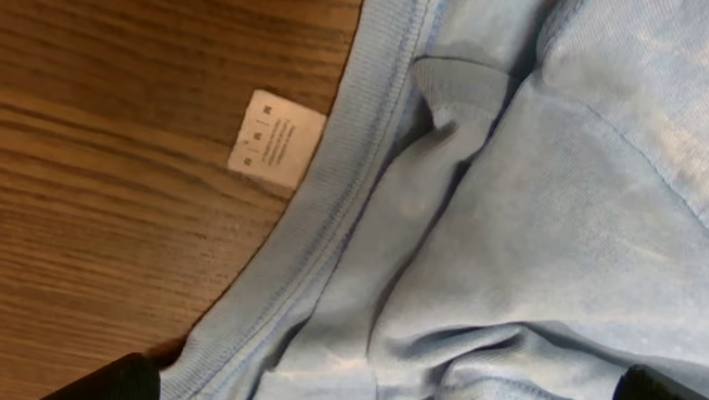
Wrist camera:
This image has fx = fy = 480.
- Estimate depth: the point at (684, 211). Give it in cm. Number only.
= 13.9
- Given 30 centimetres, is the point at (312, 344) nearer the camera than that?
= Yes.
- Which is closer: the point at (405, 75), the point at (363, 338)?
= point at (405, 75)
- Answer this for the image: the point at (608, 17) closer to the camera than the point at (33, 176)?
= Yes.
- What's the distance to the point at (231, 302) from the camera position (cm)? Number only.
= 17.5
